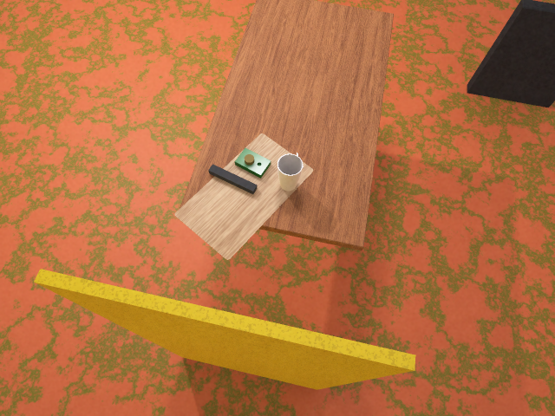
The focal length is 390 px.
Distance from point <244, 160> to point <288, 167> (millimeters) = 129
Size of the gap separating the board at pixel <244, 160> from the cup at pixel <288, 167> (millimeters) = 51
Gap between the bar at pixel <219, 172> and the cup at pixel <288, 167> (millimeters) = 64
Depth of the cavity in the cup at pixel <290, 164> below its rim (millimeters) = 99
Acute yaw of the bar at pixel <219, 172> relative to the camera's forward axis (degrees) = 66
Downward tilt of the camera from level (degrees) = 64
